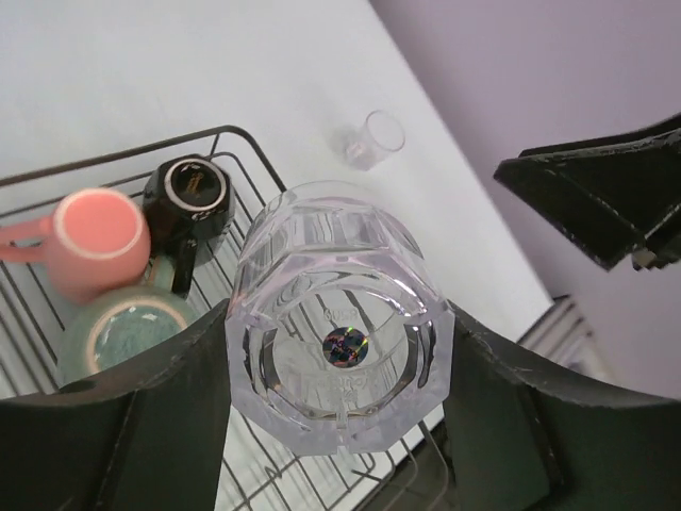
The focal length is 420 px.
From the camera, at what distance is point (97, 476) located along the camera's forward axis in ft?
0.20

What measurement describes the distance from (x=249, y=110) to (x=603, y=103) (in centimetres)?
51.5

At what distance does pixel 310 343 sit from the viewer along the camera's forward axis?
0.12 metres

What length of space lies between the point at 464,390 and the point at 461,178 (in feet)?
2.17

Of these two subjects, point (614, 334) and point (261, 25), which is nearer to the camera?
point (261, 25)

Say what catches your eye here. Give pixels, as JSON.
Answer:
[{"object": "faceted clear tumbler", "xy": [341, 330]}]

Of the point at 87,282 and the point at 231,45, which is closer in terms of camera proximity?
the point at 87,282

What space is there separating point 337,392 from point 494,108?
730mm

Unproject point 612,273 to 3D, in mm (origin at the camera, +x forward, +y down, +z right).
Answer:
(696, 24, 453)

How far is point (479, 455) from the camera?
9.4 cm

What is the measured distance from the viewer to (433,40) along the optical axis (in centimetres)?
76.3

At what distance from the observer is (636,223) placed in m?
0.20

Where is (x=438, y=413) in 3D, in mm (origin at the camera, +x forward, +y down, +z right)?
(538, 201, 123)

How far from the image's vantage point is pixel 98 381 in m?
0.08

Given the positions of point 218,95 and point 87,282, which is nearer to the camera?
point 87,282

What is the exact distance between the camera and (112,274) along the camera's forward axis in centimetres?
31.5

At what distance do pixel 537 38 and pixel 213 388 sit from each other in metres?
0.73

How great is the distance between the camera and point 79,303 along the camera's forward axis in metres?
0.36
